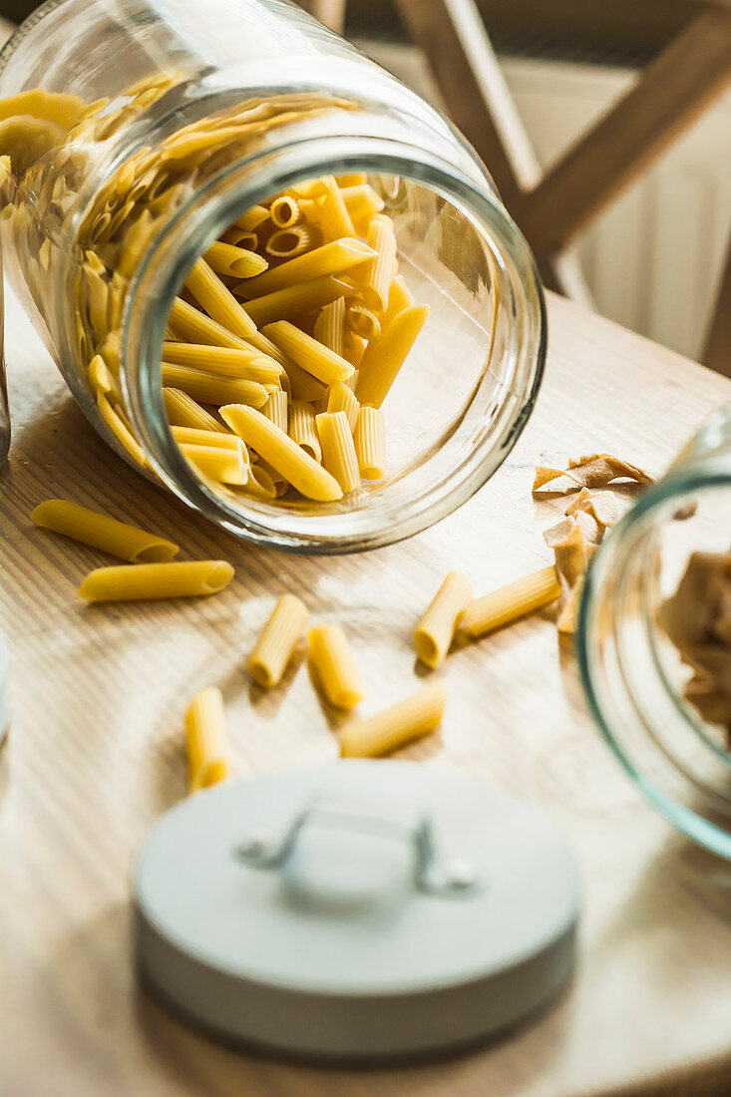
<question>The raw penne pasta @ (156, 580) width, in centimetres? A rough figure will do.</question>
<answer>Approximately 1 cm.</answer>
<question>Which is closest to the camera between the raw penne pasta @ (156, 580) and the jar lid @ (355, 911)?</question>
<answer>Looks like the jar lid.</answer>
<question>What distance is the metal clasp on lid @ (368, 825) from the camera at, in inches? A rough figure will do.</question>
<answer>18 in or so.</answer>
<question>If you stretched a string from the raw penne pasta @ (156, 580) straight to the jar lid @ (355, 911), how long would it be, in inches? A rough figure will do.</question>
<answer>Somewhere around 7 in.</answer>
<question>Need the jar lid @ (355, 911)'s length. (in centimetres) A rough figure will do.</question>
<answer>I'd guess 10 cm.</answer>
